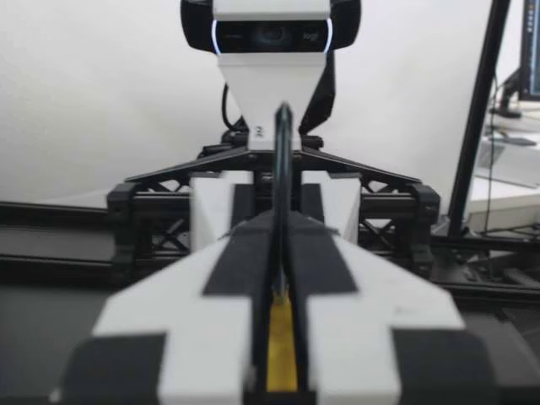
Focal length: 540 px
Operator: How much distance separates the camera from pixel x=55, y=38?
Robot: 73.7 cm.
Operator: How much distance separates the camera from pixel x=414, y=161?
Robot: 82.5 cm.
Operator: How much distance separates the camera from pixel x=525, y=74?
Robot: 126.6 cm.
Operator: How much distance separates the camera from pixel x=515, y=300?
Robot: 67.2 cm.
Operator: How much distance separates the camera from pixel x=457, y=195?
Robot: 80.6 cm.
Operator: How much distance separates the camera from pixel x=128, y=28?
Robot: 74.2 cm.
